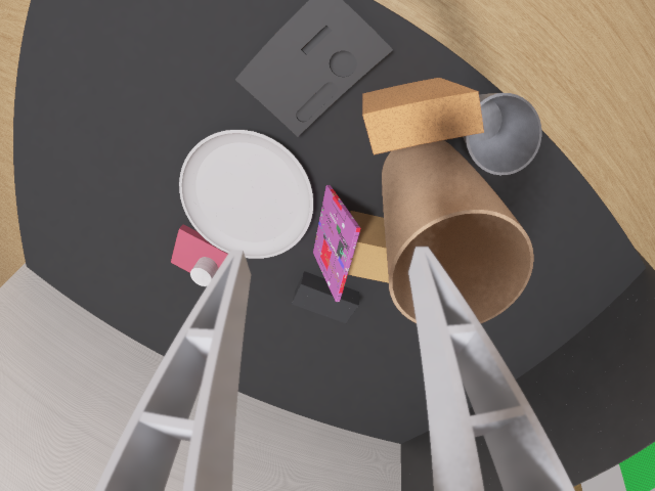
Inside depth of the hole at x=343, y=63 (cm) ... 0.8 cm
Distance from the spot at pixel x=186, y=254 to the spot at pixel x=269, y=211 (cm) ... 17.0 cm
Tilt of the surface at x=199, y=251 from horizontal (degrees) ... 0 deg
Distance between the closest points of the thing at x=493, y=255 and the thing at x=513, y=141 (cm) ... 0.5 cm
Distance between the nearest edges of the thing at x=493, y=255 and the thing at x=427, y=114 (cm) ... 3.0 cm
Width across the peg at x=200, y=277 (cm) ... 3.7 cm
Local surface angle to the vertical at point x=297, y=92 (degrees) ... 90 deg
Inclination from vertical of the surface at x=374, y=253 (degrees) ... 90 deg
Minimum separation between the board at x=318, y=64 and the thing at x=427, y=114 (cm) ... 1.6 cm
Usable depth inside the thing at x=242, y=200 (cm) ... 1.4 cm
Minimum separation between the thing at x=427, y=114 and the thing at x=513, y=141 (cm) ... 0.6 cm
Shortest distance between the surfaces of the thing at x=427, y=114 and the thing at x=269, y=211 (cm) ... 10.0 cm
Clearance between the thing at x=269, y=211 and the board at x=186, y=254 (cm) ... 0.6 cm
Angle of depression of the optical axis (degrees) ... 56 deg
